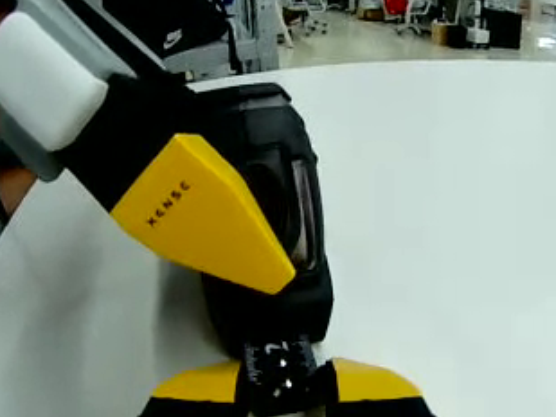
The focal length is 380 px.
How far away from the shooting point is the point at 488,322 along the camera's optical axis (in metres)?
0.14

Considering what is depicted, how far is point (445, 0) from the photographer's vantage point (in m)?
4.07

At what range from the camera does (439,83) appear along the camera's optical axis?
15.88 inches

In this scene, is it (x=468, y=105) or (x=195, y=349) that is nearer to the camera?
(x=195, y=349)

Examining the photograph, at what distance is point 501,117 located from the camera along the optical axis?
31.2 centimetres

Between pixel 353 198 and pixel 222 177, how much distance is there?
5.78 inches

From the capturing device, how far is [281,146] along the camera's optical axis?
11.9 centimetres

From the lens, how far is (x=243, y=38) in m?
0.95

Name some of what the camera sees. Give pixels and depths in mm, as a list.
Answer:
- hook (279, 367): 116 mm

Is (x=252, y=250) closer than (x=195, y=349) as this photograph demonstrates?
Yes

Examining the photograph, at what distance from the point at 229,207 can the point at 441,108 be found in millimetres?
316

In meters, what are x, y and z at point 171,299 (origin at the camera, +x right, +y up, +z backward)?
(-0.048, -0.042, -0.165)

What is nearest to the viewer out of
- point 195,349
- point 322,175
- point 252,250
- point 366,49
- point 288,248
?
point 252,250

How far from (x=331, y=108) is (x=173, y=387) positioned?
302 millimetres

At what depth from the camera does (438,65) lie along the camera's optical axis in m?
0.47

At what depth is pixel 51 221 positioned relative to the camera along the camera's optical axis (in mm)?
221

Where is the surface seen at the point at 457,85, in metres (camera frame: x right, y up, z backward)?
(0.213, 0.144, -0.398)

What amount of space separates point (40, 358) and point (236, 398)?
104 millimetres
